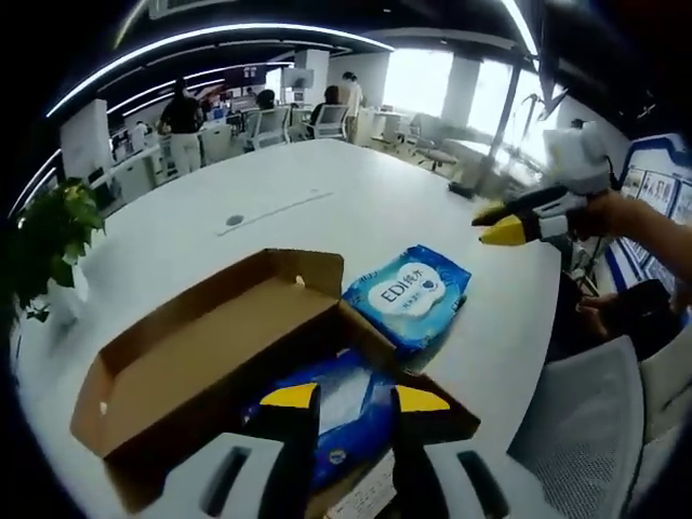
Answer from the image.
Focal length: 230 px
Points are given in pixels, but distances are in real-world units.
Operator: What's the straight distance from the spot at column 306, row 96 over to the spot at column 468, row 317?
Robot: 12.9 feet
Operator: Please report the distance between the lens and the blue soft pack at pixel column 341, row 406.
Robot: 0.5 feet
Operator: How far away from the viewer does the spot at column 468, row 317 sit?
Robot: 1.0 feet
Operator: Looking at this photo, what's the depth of the spot at column 475, row 400?
Robot: 0.7 feet
Operator: How far does the camera sit from the spot at column 228, row 129?
Robot: 6.4 feet
Operator: How far from the blue soft pack at pixel column 341, row 406 is the spot at column 182, row 160?
Robot: 9.1 feet
Operator: Say which is more distant from the camera: the spot at column 182, row 160 or the spot at column 456, row 112.
Robot: The spot at column 456, row 112
